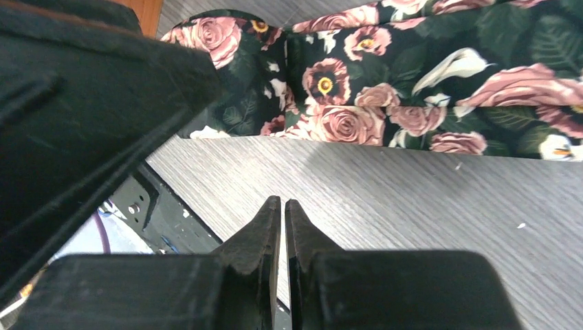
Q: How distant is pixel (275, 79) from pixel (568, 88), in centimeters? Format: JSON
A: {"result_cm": 9.7}
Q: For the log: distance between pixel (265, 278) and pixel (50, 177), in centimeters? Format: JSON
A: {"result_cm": 5.3}
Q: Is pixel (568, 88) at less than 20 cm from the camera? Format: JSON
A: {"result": true}
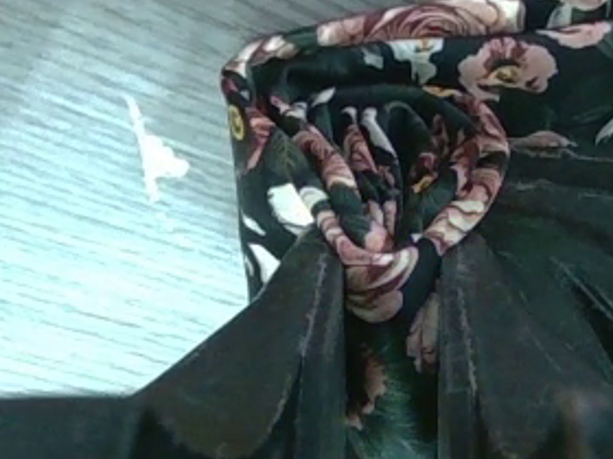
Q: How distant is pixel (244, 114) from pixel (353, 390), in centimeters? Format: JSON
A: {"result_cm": 5.2}
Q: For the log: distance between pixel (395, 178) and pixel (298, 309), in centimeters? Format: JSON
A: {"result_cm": 4.8}
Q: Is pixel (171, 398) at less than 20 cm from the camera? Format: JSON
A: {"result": true}
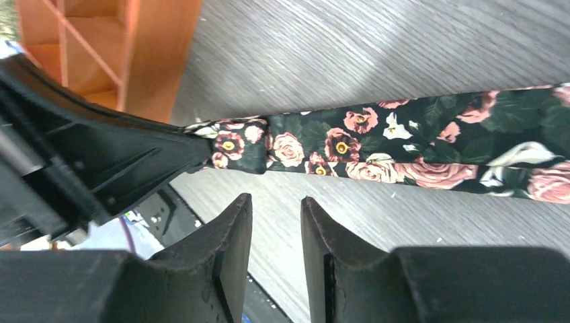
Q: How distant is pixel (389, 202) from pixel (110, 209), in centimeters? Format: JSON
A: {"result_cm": 17.1}
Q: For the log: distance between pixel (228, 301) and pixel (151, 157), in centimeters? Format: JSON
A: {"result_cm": 14.5}
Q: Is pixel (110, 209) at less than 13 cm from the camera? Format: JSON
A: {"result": false}
